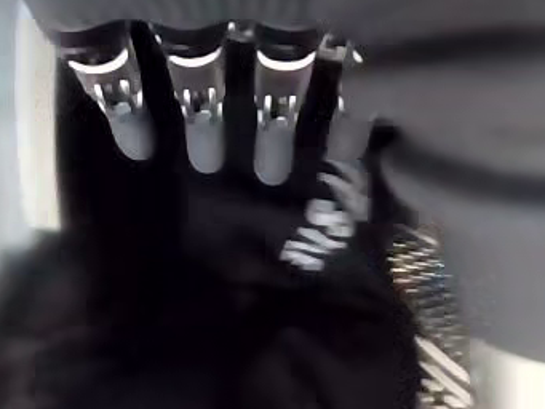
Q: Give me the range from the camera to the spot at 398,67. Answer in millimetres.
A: 77
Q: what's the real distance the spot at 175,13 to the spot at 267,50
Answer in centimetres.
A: 4.2
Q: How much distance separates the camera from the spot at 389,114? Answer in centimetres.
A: 7.8
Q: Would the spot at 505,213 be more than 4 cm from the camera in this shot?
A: Yep
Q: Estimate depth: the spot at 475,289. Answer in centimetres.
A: 7.9
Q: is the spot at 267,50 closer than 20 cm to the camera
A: Yep
